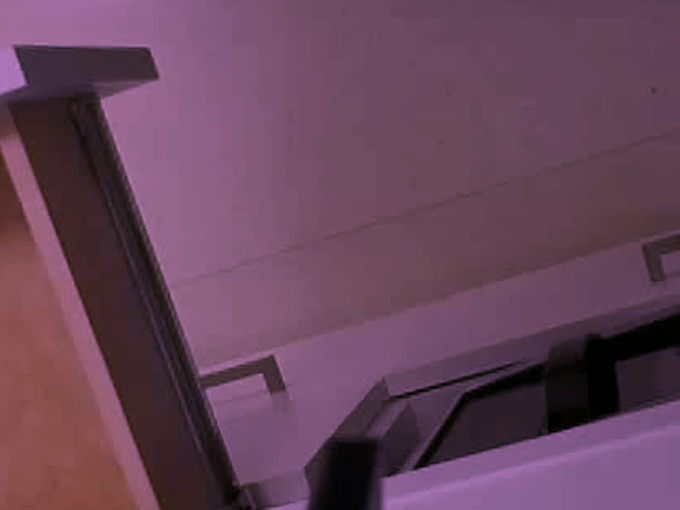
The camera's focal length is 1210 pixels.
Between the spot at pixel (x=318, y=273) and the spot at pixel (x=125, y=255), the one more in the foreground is the spot at pixel (x=125, y=255).
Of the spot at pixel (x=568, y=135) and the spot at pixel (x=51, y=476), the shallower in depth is the spot at pixel (x=51, y=476).
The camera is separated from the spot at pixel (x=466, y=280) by 1.47 metres.
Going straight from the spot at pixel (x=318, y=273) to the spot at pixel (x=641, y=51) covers 0.48 metres.
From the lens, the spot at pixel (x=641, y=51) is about 1.39 metres away.
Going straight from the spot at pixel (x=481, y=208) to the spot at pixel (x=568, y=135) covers 0.14 metres.
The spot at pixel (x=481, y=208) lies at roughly 1.46 metres from the camera.
